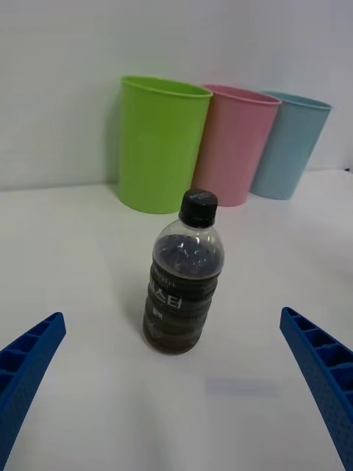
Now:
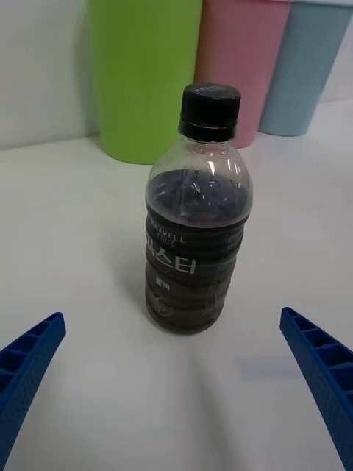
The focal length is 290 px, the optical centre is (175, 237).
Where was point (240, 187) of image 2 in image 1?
[214, 254]
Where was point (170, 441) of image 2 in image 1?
[150, 427]
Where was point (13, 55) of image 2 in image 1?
[60, 120]
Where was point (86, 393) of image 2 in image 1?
[93, 388]
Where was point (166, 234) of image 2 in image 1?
[164, 279]
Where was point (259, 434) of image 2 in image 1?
[215, 430]
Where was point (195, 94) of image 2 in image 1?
[190, 199]
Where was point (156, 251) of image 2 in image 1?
[155, 290]
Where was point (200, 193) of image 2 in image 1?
[188, 257]
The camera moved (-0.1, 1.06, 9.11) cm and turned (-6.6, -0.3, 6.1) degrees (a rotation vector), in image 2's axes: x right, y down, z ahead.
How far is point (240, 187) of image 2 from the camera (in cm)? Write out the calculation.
Match in image 1: (214, 254)
Lens distortion: small
Without the rotation = (214, 254) rotated by (6.6, 0.3, -6.1) degrees = (215, 216)
Shift in y = 216 - 187 = 29 px
Pixels from centre = 216 - 237 = -21 px
Depth = (focal length × move down - pixels from centre × move ahead) / shift = (290 × 1.06 - (-21) × 9.11) / 29 = (307.4 - (-191.31)) / 29 = 498.71 / 29 = 17.2 cm
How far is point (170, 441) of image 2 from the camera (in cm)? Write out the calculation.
Match in image 1: (150, 427)
Lens distortion: small
Without the rotation = (150, 427) rotated by (6.6, 0.3, -6.1) degrees = (170, 384)
Shift in y = 384 - 441 = -57 px
Pixels from centre = 384 - 237 = 147 px
Depth = (focal length × move down - pixels from centre × move ahead) / shift = (290 × 1.06 - 147 × 9.11) / (-57) = (307.4 - 1339.17) / (-57) = -1031.77 / (-57) = 18.1 cm
